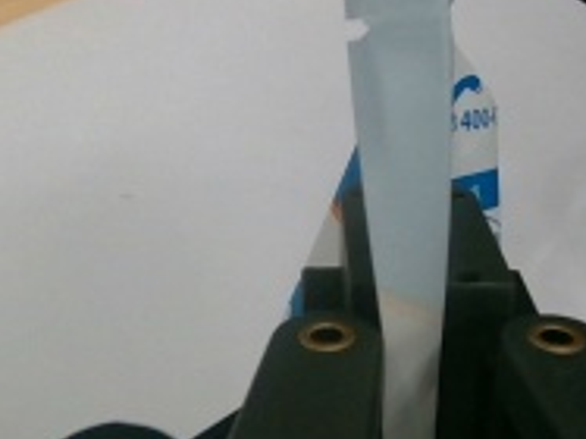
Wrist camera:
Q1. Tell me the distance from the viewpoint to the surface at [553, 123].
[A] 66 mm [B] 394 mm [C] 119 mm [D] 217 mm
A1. B

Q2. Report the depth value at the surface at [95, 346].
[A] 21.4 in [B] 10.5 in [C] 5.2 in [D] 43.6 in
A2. B

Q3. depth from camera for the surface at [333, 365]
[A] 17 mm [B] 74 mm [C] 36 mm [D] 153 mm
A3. B

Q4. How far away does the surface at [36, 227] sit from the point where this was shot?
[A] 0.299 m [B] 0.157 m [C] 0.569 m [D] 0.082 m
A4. A

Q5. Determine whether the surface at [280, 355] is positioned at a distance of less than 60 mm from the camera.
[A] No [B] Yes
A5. A

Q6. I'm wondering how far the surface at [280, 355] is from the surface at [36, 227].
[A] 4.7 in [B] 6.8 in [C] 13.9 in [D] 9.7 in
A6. D

